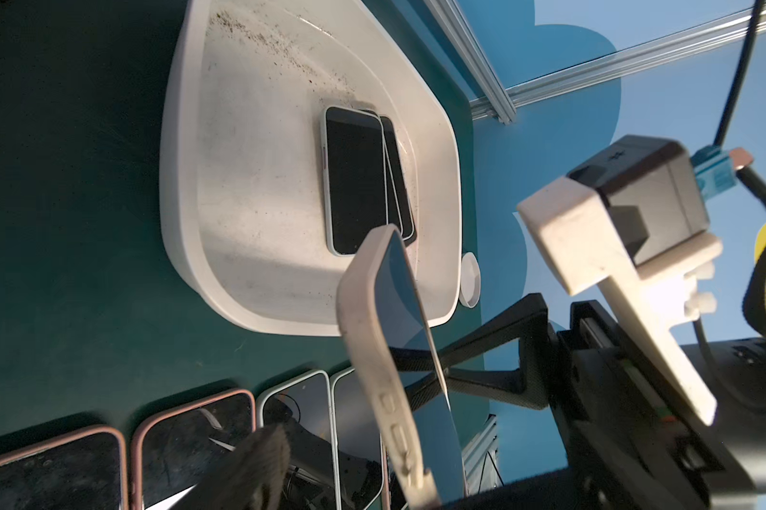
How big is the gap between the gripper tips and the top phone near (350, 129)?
approx. 32.7 centimeters
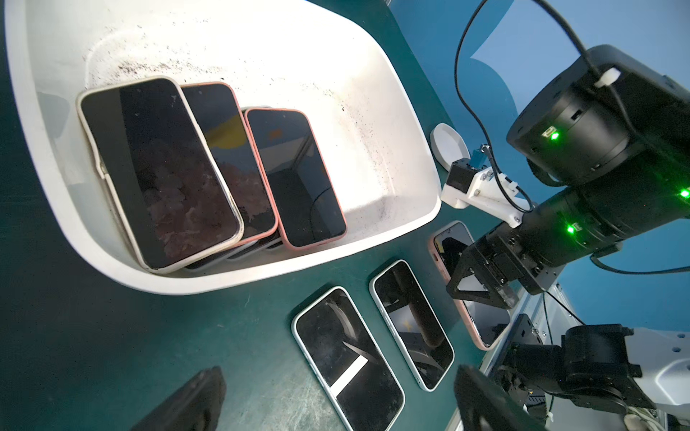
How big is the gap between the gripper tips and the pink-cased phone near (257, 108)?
approx. 24.6 centimeters
